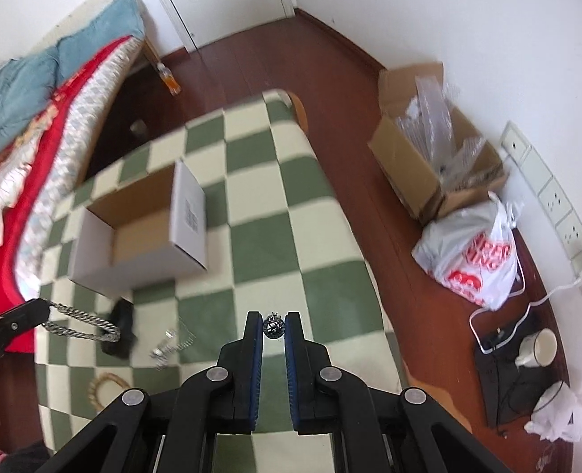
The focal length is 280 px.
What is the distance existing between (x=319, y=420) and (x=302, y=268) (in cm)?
21.6

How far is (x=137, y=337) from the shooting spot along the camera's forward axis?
0.28 metres

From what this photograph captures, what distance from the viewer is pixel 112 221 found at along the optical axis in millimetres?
349

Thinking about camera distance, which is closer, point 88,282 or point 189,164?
point 88,282

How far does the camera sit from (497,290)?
500 millimetres

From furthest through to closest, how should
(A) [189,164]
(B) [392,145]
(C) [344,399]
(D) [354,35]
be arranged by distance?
(D) [354,35], (B) [392,145], (A) [189,164], (C) [344,399]

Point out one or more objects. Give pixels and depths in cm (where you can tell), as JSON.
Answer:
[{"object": "thin silver necklace", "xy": [162, 352]}, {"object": "wooden bead bracelet", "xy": [108, 386]}, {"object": "plastic bag", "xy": [476, 259], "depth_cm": 47.5}, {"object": "cardboard box", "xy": [427, 172], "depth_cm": 57.5}]

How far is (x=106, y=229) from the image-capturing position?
0.35m

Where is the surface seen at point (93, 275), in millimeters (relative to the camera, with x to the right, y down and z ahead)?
(-229, 44, 259)

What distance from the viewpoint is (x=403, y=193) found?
669 millimetres

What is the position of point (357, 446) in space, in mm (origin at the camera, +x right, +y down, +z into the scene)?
(16, 45, 46)

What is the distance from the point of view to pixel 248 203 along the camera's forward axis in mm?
329

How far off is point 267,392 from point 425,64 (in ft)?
2.68

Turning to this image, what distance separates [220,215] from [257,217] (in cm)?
4.9

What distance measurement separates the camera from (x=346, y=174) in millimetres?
850

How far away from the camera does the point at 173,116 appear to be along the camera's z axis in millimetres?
1255

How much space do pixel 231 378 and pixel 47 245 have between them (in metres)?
0.59
